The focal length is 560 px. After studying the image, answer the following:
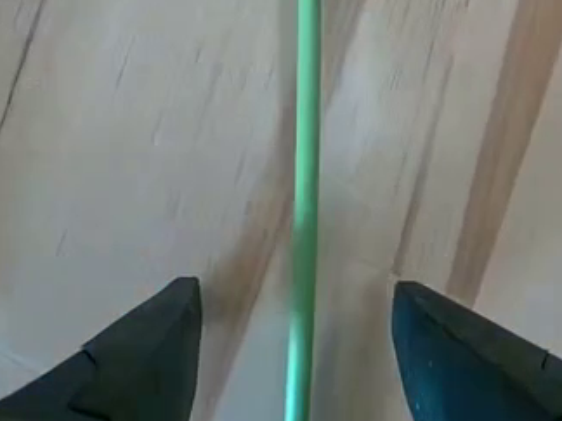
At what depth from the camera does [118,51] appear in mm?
106

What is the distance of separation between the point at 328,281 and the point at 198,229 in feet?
0.09

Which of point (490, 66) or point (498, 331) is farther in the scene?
point (490, 66)

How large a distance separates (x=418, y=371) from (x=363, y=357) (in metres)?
0.02

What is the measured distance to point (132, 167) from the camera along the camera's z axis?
0.346 ft

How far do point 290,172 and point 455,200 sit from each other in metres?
0.03

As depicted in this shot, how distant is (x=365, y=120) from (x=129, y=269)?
5.5cm

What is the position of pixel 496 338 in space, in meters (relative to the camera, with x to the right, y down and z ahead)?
(0.030, 0.018, 0.081)

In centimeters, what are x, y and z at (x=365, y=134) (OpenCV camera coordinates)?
(1.7, -1.5, 11.4)

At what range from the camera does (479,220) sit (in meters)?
0.12

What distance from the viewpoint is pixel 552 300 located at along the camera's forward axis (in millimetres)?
119

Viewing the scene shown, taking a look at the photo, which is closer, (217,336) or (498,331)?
(498,331)

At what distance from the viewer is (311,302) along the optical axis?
108 mm

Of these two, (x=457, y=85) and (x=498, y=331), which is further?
(x=457, y=85)

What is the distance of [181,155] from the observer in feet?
0.35

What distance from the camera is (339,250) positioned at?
0.367 ft

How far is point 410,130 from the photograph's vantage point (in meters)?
0.12

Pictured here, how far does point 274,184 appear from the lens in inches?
4.33

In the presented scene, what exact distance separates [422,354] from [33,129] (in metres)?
0.08

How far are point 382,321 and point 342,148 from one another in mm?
35

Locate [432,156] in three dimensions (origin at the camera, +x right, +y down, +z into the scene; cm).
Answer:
(3.1, -1.1, 11.6)
